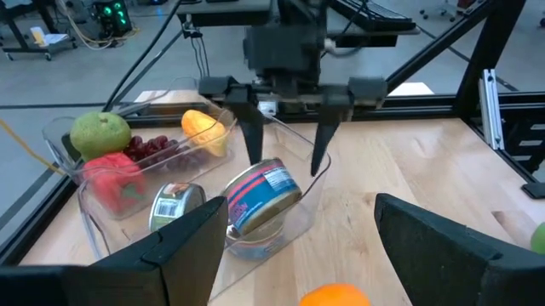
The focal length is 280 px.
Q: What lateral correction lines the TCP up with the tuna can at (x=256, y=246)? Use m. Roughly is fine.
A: left: 0.03 metres
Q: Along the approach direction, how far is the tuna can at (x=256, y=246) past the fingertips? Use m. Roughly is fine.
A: 0.17 metres
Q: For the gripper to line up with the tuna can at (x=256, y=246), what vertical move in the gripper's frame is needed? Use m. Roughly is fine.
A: down: 0.15 metres
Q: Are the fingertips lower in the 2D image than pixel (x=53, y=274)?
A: no
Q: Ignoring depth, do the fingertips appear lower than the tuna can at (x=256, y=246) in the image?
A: no
